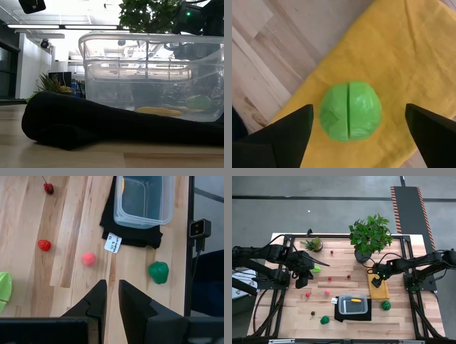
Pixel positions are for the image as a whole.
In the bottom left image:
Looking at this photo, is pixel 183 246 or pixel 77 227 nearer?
pixel 77 227

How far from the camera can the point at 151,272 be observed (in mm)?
380

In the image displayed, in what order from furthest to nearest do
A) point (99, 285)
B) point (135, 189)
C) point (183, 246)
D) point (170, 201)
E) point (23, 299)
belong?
point (183, 246)
point (135, 189)
point (170, 201)
point (23, 299)
point (99, 285)

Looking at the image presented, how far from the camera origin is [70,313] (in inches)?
2.34

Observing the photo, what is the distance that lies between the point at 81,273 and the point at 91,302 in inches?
11.13

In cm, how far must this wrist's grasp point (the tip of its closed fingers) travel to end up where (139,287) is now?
29.5

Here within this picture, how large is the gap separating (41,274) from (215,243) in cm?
183.5

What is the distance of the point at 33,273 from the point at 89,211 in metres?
0.197

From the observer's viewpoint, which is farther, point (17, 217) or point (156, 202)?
point (156, 202)

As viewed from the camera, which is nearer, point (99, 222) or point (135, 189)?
point (99, 222)

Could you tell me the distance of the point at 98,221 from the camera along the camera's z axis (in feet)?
1.238

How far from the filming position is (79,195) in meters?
0.369

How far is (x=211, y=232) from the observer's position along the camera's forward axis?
5.455 ft

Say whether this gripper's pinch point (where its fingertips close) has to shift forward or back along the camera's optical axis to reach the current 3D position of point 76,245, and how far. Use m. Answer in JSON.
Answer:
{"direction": "forward", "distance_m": 0.240}

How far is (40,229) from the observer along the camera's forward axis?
1.067ft

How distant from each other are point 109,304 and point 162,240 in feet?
0.757

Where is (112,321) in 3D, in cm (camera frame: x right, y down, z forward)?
(0.1, 14.6, 35.6)

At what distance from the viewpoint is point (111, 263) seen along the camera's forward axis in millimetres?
375

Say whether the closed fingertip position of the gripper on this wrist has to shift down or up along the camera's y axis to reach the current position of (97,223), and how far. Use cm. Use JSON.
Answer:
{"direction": "up", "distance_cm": 11.1}

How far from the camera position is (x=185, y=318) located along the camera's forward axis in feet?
0.129

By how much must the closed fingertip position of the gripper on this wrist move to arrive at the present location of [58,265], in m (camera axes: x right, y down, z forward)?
(-0.122, -0.008, 0.219)

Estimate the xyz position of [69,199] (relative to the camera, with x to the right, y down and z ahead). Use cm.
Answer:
(-10.2, -14.7, 35.8)

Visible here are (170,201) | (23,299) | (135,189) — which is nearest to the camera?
(23,299)

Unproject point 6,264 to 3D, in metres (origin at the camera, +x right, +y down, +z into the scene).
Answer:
(-0.216, 0.008, 0.292)

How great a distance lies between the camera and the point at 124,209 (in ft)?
1.325

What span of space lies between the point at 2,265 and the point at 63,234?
0.459 feet

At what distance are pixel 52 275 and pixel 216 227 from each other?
1.902 metres
